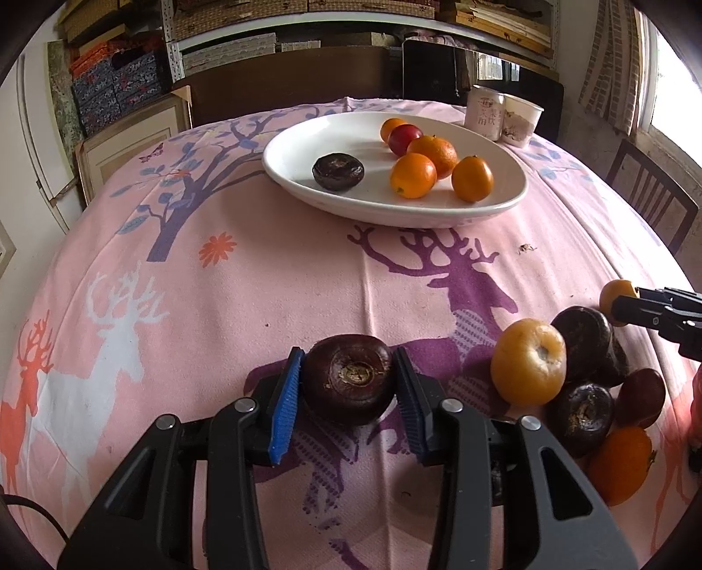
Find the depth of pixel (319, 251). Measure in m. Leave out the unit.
0.181
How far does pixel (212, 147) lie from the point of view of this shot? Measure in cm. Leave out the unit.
33.5
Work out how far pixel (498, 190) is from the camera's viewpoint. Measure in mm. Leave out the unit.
217
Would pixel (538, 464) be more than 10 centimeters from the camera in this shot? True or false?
false
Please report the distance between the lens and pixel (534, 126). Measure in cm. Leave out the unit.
31.1
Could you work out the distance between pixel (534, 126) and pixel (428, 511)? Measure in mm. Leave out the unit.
515
